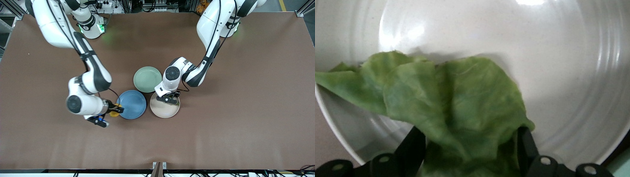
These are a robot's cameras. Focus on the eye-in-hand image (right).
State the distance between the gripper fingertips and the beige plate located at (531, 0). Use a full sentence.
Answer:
The beige plate located at (531, 0) sits 4.2 inches from the gripper's fingertips.
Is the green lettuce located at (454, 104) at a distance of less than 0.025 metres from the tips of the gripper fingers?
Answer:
No.
